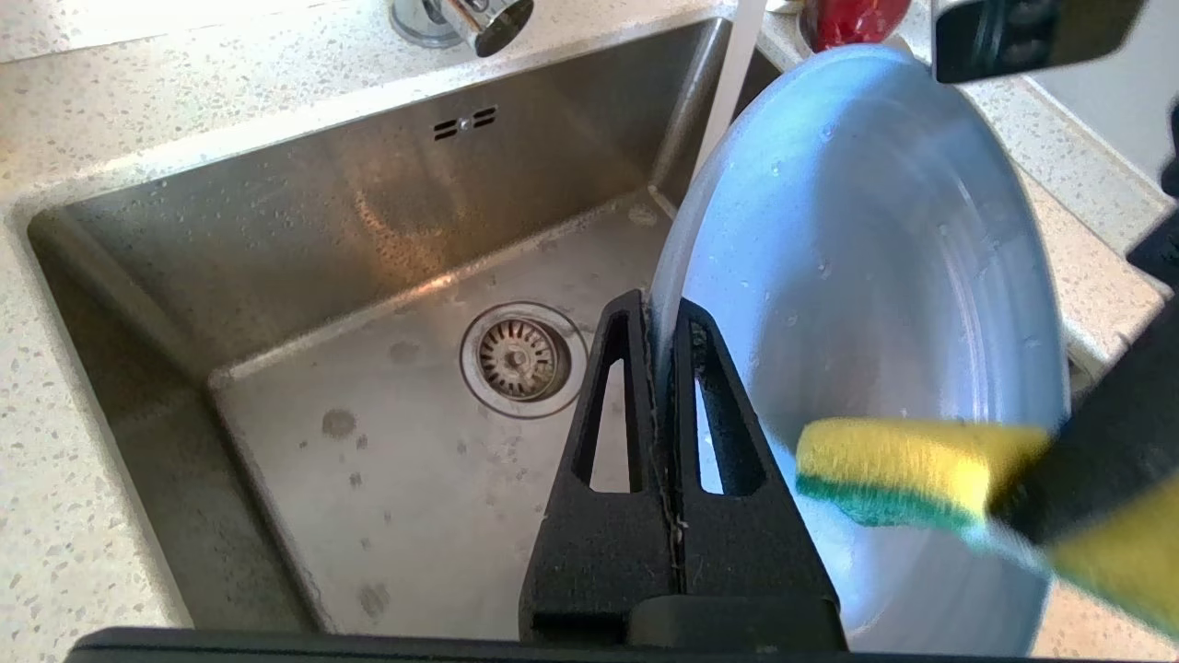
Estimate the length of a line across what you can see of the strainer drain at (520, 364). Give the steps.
Real span ≈ 10.7 cm
Edge pixels: (507, 415), (537, 305)
Apparent span = √((537 − 507)² + (415 − 305)²) = 114 px
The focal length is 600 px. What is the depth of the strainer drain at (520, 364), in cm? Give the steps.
Depth = focal length × real span / apparent span = 600 × 10.7 / 114 = 56.3 cm
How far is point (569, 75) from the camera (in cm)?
41.2
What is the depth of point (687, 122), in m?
0.538
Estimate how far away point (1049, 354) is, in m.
0.233
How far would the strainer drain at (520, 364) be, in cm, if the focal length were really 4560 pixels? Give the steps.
Depth = focal length × real span / apparent span = 4560 × 10.7 / 114 = 428.0 cm
